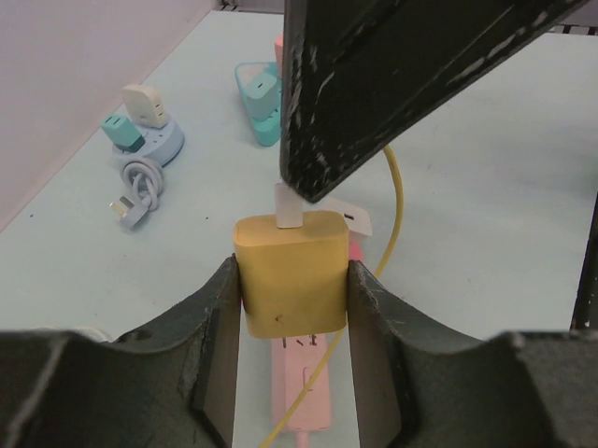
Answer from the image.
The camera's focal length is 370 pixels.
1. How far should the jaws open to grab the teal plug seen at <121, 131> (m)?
about 0.038 meters
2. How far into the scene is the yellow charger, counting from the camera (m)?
about 0.134 meters
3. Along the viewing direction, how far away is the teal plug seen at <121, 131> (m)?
about 0.484 meters
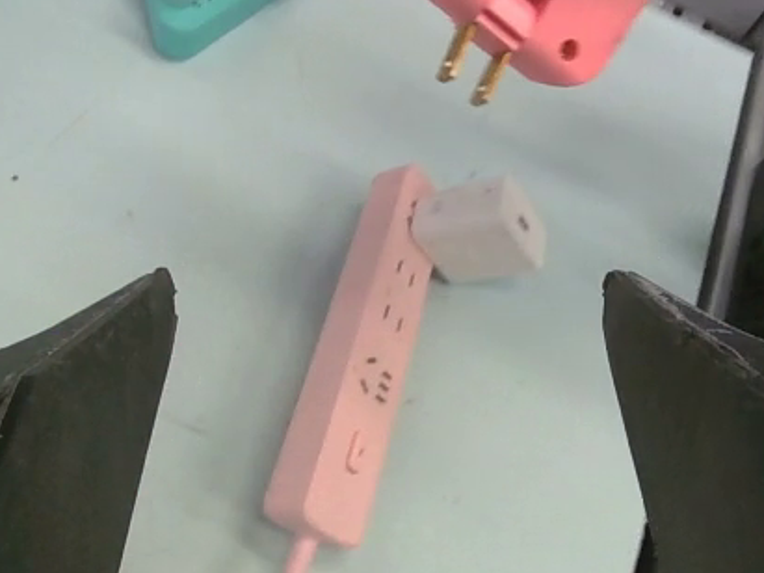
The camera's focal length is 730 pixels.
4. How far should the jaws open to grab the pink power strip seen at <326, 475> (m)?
about 0.047 meters
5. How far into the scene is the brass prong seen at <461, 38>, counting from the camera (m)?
about 0.189 meters
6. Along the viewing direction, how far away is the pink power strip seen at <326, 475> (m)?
about 0.315 meters
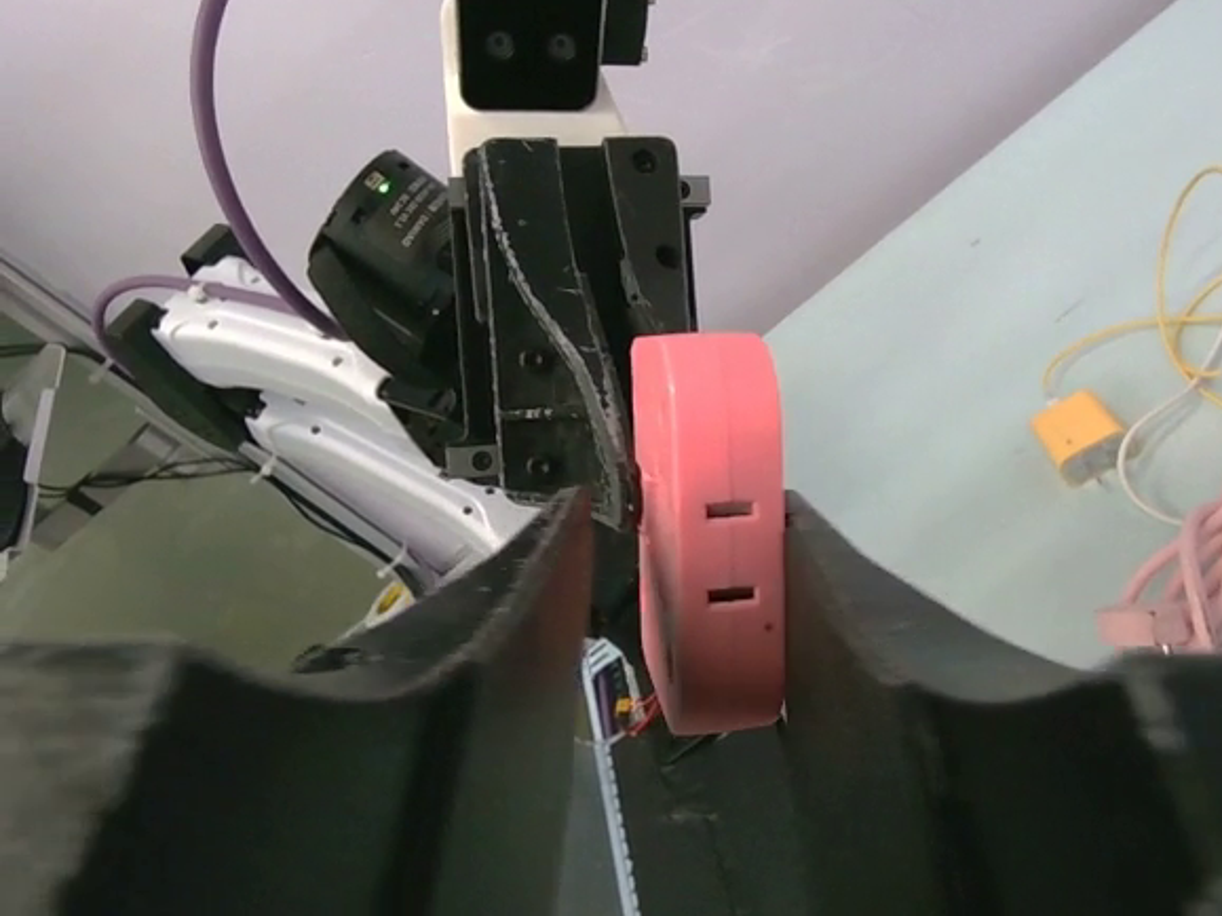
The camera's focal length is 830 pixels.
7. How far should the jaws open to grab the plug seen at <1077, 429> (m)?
about 0.041 meters
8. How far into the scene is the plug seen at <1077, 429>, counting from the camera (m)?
about 0.472 meters
